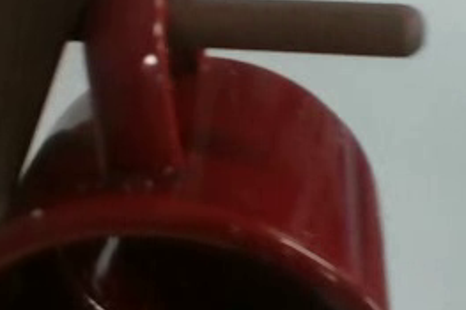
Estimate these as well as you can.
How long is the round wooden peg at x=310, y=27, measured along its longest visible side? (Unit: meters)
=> About 0.046 m, I think.
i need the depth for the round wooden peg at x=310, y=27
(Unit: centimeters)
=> Roughly 19.0 cm.
